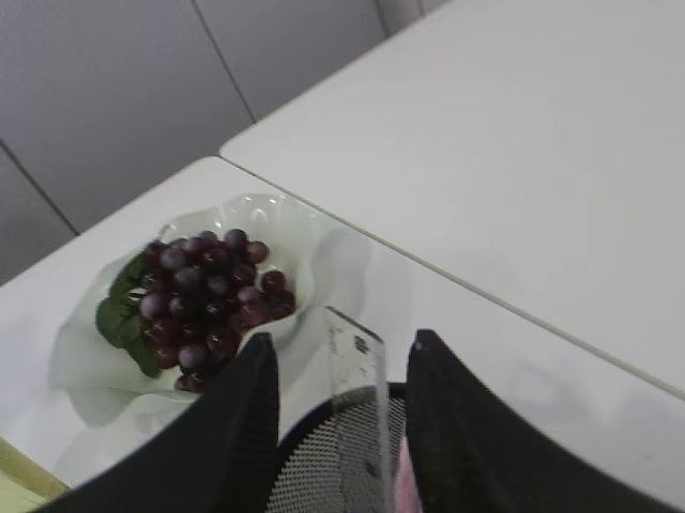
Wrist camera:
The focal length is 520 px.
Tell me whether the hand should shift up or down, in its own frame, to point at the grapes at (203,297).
Down.
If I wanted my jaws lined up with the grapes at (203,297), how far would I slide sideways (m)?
0.092 metres to the left.
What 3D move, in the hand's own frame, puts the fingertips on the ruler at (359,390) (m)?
0.007 metres to the right, 0.040 metres down, 0.031 metres forward.
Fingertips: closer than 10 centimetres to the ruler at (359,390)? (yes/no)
Yes.
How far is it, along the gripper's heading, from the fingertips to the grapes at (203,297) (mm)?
223 millimetres.
